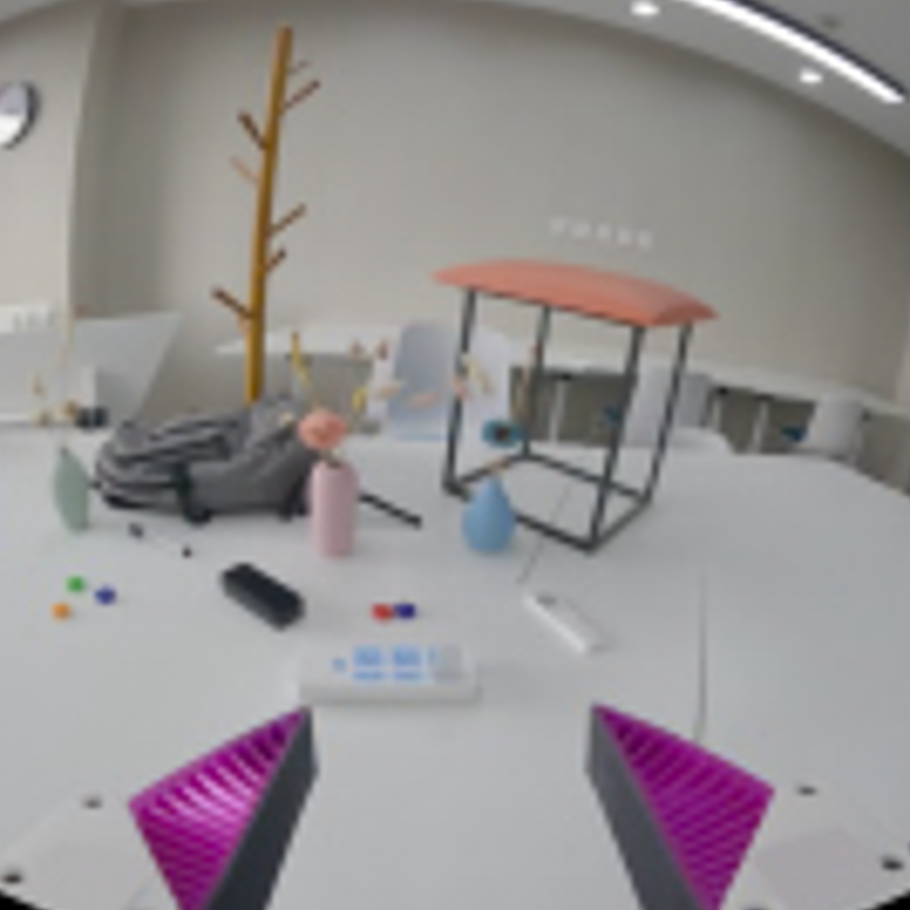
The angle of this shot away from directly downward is 70°.
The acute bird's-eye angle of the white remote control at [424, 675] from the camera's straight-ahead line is 81°.
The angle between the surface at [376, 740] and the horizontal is 0°.
